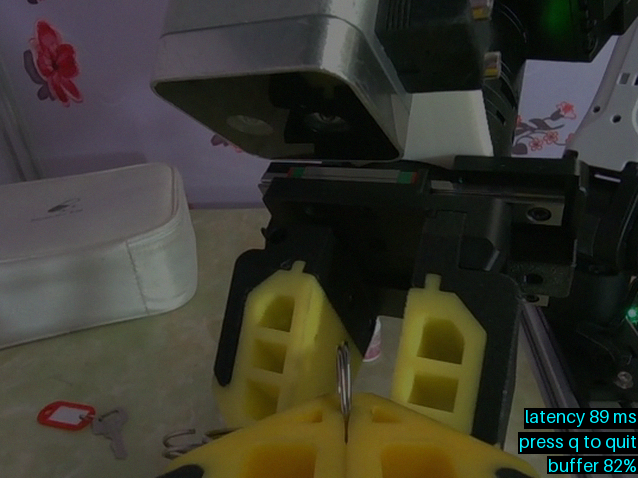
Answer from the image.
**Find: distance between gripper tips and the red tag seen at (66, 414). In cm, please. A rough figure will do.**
37

